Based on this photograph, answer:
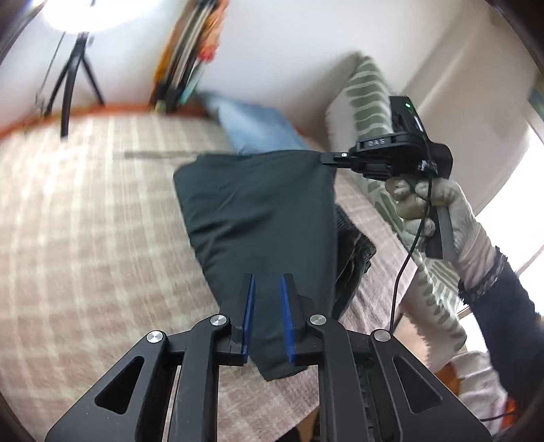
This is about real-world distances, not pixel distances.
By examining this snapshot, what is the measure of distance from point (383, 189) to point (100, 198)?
0.730m

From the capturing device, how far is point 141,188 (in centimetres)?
24.1

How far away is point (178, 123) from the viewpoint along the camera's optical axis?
0.386m

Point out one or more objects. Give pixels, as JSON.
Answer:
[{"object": "checked bedspread", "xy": [85, 211]}]

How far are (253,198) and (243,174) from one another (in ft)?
0.154

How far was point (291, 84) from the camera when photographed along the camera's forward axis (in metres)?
0.571

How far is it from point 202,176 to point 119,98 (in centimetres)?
35.3

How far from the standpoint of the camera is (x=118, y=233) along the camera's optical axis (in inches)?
7.45

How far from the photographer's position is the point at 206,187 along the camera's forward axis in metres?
0.265

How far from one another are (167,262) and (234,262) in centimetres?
7.2

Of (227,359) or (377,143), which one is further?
(377,143)

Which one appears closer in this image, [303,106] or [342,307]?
[342,307]

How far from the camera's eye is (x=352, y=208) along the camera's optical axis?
1.633ft

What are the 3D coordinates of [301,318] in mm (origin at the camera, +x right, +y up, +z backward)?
(13, -38, -77)

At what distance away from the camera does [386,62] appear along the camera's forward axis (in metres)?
0.619

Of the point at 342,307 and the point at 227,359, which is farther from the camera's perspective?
the point at 342,307

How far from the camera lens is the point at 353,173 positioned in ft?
2.233

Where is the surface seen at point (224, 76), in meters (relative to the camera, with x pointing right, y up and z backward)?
(-0.118, 0.391, -0.448)
